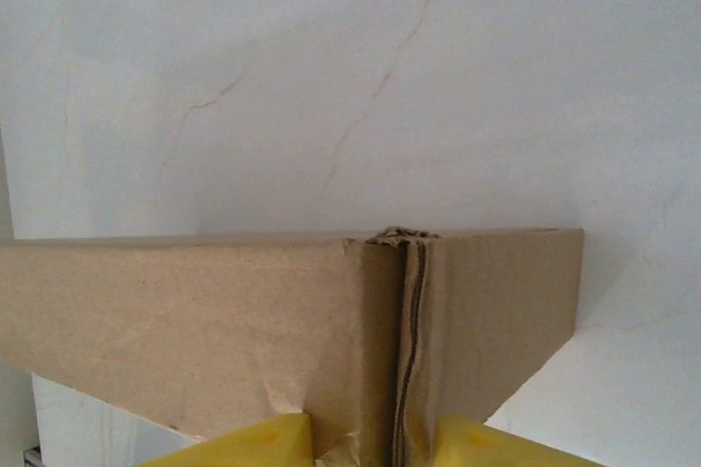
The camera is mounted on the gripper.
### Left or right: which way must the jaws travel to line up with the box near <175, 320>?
left

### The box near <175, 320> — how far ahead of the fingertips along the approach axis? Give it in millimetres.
28

